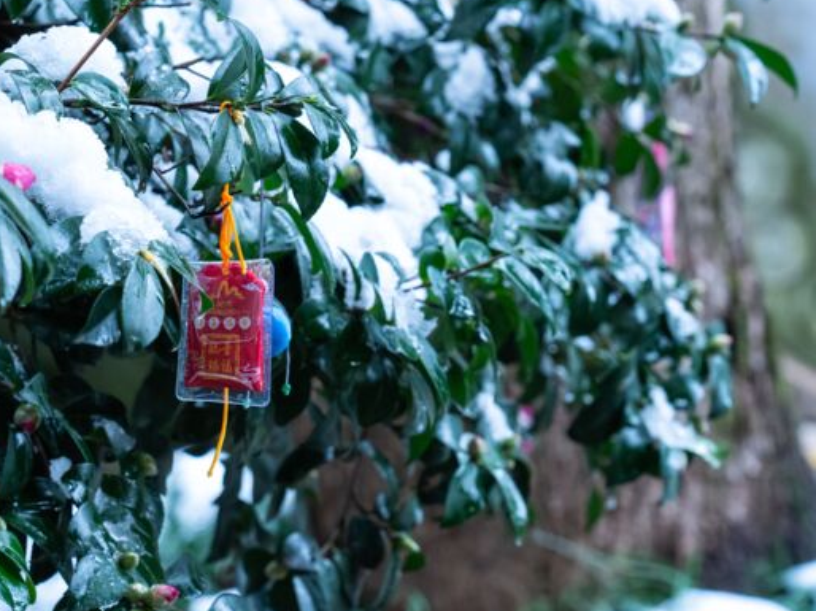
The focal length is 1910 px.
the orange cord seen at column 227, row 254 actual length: 22 cm
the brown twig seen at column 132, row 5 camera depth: 117 cm
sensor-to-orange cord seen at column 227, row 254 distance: 114 cm
